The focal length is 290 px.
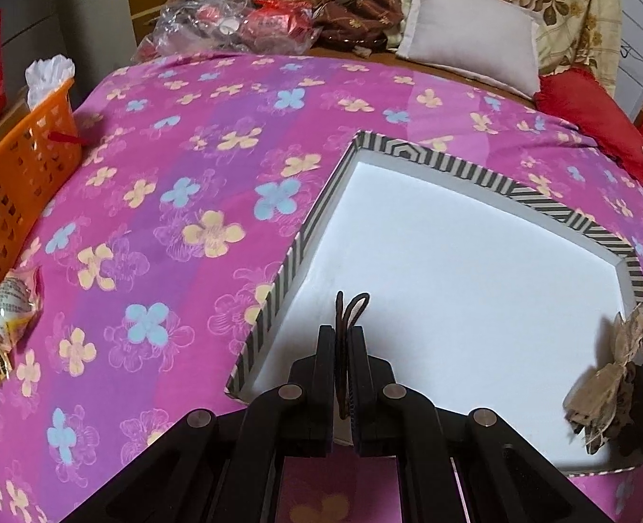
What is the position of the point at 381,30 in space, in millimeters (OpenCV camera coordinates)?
(134, -555, 533)

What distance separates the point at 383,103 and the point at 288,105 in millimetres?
126

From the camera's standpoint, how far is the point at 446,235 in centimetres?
21.7

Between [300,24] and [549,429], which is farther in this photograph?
[300,24]

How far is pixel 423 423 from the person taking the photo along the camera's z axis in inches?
2.23

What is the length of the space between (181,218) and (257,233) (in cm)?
6.9

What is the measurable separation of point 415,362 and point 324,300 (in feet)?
0.23

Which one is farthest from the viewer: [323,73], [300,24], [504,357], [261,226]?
[300,24]

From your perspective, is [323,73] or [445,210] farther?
[323,73]

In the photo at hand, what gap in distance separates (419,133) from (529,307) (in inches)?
8.86

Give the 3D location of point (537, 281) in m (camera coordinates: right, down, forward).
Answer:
(0.179, 0.016, 0.195)

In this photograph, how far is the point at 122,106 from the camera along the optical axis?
343 millimetres

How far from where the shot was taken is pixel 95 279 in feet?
0.62

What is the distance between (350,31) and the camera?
523mm

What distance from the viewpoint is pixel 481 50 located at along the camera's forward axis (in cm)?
50.6

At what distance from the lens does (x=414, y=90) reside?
0.38 metres

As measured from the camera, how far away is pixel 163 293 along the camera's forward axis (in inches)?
7.38

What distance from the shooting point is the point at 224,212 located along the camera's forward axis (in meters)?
0.22

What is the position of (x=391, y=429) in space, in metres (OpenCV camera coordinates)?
(0.017, 0.041, 0.062)

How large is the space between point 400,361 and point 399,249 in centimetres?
8.3

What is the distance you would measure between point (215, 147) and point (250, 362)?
0.777 feet

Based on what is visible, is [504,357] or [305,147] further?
[305,147]

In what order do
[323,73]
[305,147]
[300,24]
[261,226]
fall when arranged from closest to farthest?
[261,226], [305,147], [323,73], [300,24]
